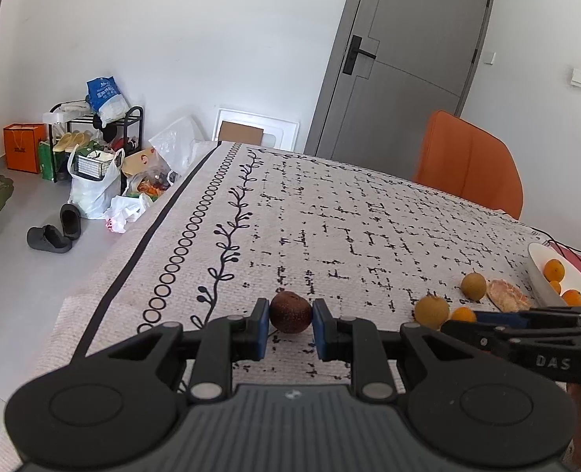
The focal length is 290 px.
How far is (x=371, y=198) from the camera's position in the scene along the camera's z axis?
1.240 feet

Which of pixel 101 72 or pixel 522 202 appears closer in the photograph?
pixel 522 202

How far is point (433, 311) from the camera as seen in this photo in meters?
0.188

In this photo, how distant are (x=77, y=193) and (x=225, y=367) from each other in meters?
1.649

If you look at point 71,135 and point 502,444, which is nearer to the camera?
point 502,444

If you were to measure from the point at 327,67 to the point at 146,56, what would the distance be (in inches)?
41.20

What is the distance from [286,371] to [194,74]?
1.677 meters

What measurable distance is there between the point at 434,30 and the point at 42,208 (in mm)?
2500

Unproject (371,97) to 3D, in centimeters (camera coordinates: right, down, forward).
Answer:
(46.0, -78.8, 148.1)

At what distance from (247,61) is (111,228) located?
1.129 metres

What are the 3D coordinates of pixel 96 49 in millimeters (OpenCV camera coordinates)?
(-1196, -1144, 1219)

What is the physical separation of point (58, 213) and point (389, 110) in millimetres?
1985

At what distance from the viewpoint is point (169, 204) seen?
0.842ft

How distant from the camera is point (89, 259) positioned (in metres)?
1.100

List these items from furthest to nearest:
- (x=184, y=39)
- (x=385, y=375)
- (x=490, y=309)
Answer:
(x=184, y=39) > (x=490, y=309) > (x=385, y=375)

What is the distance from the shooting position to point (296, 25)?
1263mm

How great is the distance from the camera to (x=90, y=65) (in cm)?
126.8

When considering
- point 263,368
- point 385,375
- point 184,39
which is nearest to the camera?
point 385,375

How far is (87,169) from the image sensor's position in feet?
3.986

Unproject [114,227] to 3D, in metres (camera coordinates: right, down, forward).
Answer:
(-0.868, -0.044, 1.259)

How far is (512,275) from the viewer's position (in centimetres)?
30.4

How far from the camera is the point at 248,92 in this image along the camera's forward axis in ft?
4.834

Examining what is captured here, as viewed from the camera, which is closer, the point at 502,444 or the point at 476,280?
the point at 502,444
